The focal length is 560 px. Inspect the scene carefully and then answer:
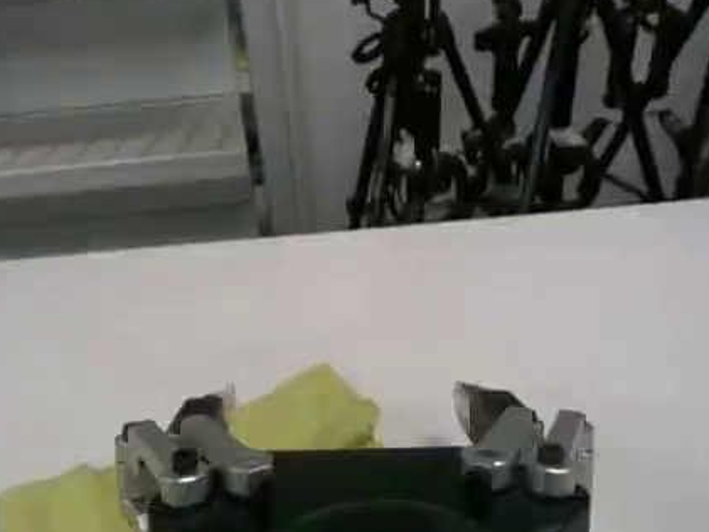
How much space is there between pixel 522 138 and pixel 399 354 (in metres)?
0.796

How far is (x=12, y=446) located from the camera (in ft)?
0.811

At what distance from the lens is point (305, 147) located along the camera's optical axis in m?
1.325

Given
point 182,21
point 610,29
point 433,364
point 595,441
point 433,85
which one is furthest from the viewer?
point 182,21

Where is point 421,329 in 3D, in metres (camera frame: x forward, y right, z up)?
(0.307, 0.036, -0.035)

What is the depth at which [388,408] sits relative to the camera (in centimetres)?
25.5

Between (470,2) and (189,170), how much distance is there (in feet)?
2.467

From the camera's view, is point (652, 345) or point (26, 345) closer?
point (652, 345)

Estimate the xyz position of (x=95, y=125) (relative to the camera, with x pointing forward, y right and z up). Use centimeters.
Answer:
(101.5, -47.8, 25.8)

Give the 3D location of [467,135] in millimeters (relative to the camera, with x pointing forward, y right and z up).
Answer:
(945, 187, 217)

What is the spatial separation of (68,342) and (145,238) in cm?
95.8

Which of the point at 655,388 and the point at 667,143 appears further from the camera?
the point at 667,143

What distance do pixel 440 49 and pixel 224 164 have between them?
341mm

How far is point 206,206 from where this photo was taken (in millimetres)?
1205

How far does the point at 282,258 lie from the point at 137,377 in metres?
0.138

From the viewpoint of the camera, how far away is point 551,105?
0.930 m

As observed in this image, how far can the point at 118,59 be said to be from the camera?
3.621ft

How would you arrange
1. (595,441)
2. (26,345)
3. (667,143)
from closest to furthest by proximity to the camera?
(595,441), (26,345), (667,143)

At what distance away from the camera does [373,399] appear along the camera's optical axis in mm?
260

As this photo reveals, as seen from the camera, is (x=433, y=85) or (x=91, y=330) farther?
(x=433, y=85)

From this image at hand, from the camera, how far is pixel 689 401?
0.247 metres

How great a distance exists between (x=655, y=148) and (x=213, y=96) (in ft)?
3.167

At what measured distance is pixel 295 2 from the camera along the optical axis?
47.21 inches
